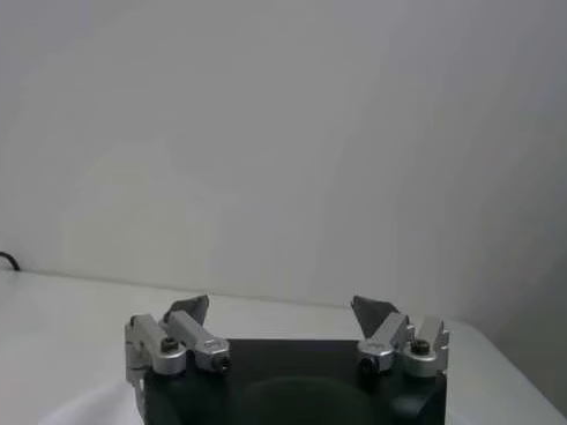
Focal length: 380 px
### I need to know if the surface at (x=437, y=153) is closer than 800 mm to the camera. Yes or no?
yes

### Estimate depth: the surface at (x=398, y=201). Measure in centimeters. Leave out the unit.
48.5

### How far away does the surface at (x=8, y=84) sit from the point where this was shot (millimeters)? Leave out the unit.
499

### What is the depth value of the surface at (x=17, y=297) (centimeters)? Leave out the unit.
45.6

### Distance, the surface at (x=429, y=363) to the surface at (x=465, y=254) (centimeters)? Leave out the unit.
39.0

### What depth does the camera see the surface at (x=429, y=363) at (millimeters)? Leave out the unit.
144

